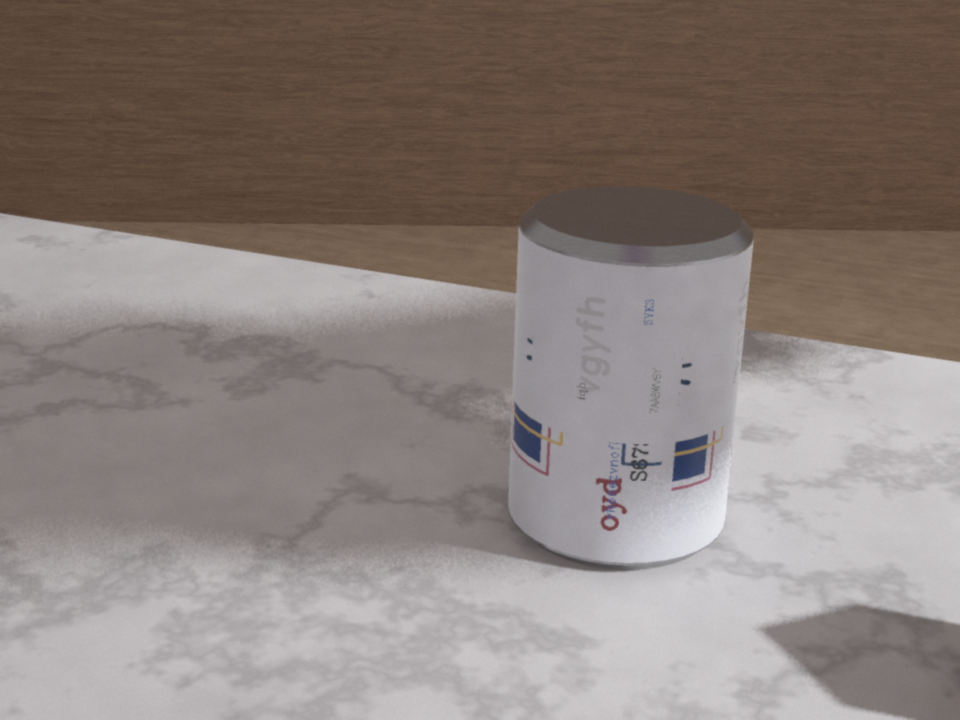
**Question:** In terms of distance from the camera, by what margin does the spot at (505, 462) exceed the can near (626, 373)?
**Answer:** Around 0.100 meters

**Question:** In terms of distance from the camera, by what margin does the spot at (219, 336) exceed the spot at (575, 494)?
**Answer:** Around 0.190 meters

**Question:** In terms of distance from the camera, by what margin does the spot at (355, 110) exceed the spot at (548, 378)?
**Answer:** Around 3.282 meters

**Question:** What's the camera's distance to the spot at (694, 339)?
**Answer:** Around 0.434 meters

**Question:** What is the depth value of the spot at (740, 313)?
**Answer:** Around 0.447 meters

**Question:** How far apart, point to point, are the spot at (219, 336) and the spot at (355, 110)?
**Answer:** Around 3.157 meters

